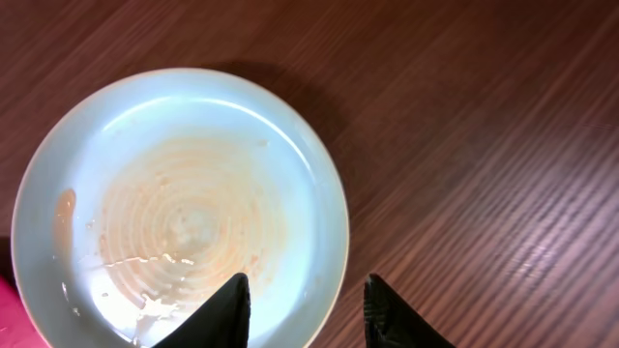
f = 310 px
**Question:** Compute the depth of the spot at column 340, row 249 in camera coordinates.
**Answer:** around 18.3 centimetres

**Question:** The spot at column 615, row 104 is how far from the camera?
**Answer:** around 20.3 centimetres

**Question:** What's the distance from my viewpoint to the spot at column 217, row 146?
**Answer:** around 19.9 centimetres

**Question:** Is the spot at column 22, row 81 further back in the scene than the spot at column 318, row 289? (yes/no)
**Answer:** yes

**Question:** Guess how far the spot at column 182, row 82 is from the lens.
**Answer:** around 18.7 centimetres

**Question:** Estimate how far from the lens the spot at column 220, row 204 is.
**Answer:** around 19.7 centimetres

